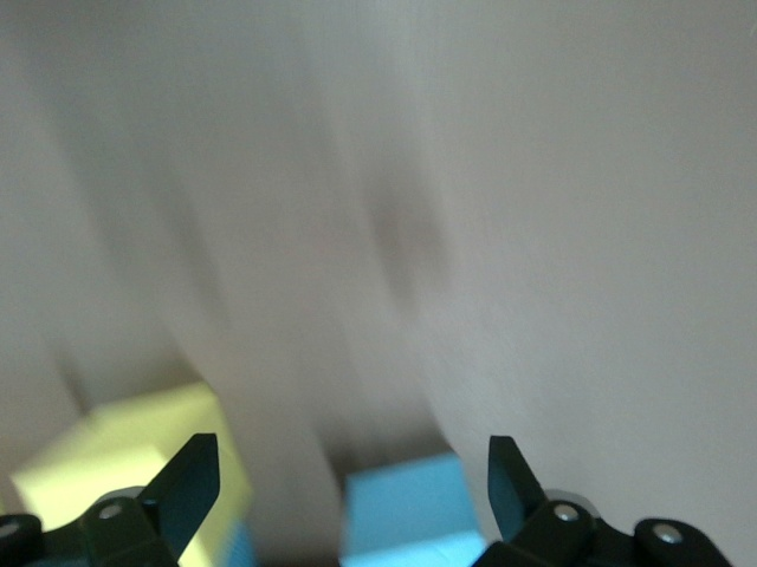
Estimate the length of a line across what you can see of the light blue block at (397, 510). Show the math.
Actual size ~ 6.2 cm
Edge pixels: (347, 510), (473, 510)
Size in the image = 473 - 347 = 126 px
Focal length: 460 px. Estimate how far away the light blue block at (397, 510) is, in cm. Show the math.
Depth = focal length * actual size / size in the image = 460 * 6.2 / 126 = 22.6 cm
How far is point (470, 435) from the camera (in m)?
0.248
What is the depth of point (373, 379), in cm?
23.9
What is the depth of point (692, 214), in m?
0.224
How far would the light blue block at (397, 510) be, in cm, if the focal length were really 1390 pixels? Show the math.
Depth = focal length * actual size / size in the image = 1390 * 6.2 / 126 = 68.4 cm
